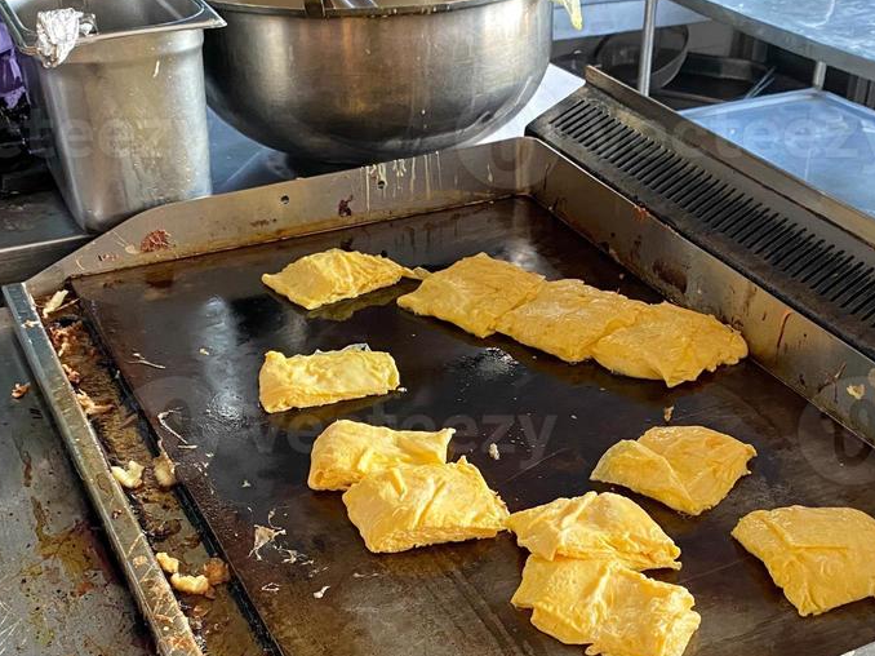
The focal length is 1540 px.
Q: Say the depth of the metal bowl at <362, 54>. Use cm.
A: about 152.5 cm
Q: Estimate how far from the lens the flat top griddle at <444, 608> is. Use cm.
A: about 113.4 cm
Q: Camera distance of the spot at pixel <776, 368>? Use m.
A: about 1.398 m
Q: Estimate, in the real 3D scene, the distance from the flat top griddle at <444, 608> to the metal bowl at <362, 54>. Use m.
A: about 0.652 m
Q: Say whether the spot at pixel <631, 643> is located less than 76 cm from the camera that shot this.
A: no
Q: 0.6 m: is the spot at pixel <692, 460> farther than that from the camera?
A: yes
